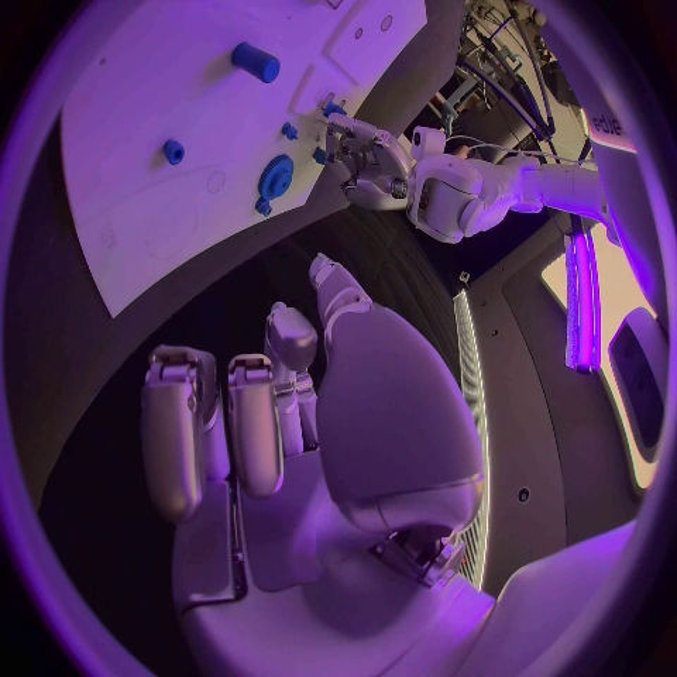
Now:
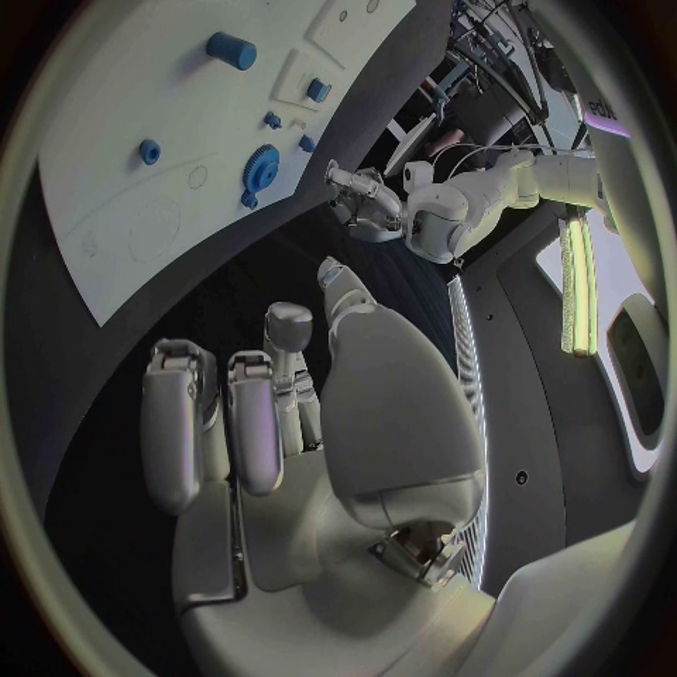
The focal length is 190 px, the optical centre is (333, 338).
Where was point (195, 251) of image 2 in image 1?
[209, 253]
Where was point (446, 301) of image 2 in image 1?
[451, 314]
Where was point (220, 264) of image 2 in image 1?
[232, 268]
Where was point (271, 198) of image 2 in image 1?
[284, 206]
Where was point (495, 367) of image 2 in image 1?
[499, 383]
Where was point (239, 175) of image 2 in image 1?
[255, 182]
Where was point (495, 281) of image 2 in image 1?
[501, 296]
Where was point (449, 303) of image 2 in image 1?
[454, 318]
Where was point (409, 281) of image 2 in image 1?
[415, 294]
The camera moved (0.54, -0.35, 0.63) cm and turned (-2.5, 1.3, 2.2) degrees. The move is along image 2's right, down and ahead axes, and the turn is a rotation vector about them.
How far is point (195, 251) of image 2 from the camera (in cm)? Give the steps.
Same point in image 1: (209, 253)
Lens distortion: too large to triangulate
Estimated depth ≈ 22.5 cm
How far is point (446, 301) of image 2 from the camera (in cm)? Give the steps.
Same point in image 1: (451, 314)
Lens distortion: too large to triangulate
Estimated depth ≈ 204.2 cm
